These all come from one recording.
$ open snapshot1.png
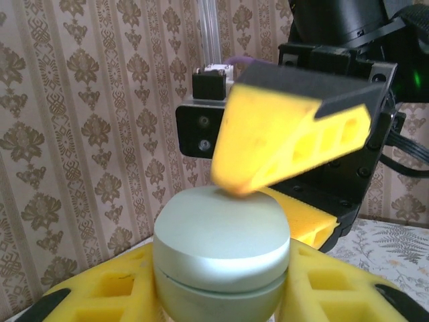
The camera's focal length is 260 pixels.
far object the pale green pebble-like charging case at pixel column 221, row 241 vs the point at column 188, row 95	point at column 188, row 95
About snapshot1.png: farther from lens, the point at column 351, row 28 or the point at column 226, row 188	point at column 351, row 28
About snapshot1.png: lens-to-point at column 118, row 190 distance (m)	0.630
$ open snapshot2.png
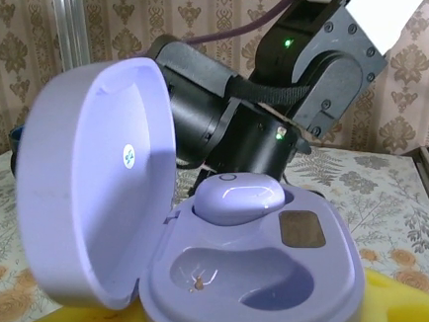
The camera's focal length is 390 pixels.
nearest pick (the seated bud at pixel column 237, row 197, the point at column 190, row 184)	seated bud at pixel column 237, row 197
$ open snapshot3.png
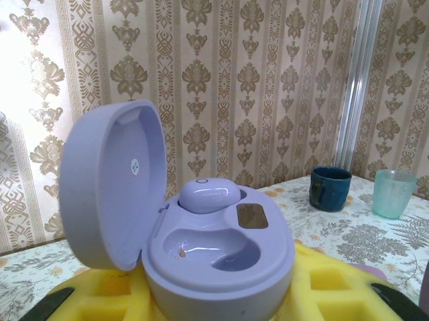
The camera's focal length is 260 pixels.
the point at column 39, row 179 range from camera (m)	0.453
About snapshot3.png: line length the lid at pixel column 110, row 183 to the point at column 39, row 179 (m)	0.480
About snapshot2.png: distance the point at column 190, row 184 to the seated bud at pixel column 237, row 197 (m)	0.511
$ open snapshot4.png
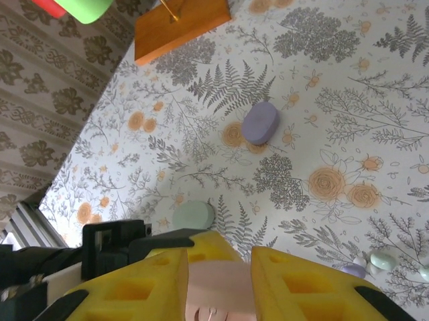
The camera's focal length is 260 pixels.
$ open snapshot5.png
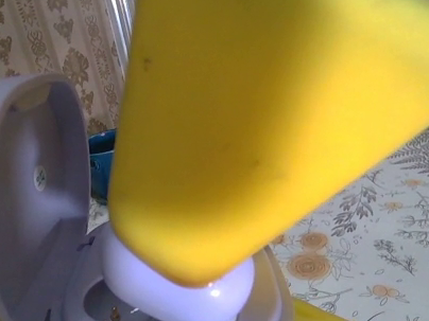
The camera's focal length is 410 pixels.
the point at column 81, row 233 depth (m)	0.087
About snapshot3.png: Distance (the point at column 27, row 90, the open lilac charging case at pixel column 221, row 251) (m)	0.476
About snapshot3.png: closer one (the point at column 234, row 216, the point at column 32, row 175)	point at column 234, row 216
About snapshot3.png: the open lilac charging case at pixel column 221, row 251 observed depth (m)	0.071
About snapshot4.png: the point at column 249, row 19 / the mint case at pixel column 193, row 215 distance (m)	0.344
